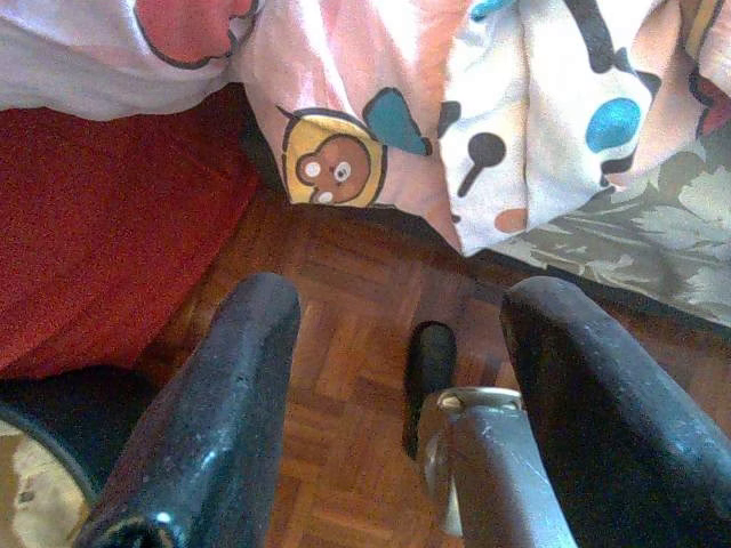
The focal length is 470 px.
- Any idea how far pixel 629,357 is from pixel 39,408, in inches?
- About 19.2 inches, straight-line.
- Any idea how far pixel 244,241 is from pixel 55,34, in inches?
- About 18.9 inches, straight-line.
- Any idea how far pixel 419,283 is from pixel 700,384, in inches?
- About 17.9 inches, straight-line.
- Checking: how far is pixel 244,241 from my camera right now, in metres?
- The depth is 0.668 metres.
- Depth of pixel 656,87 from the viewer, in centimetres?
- 20.1 centimetres from the camera.
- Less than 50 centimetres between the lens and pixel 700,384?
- No
